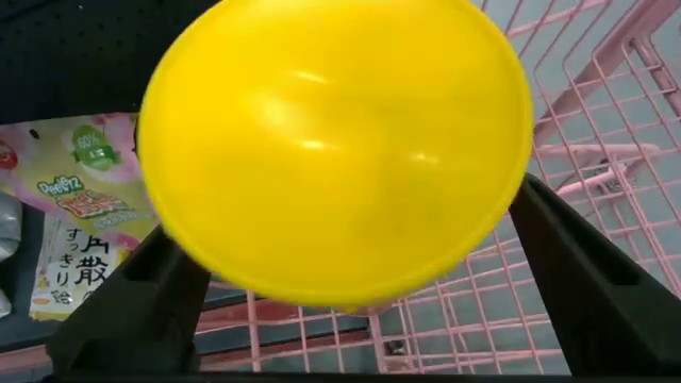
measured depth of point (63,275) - 414 millimeters
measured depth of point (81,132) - 245 millimeters
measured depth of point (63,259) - 419 millimeters
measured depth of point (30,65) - 206 millimeters
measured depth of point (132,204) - 283 millimeters
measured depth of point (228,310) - 387 millimeters
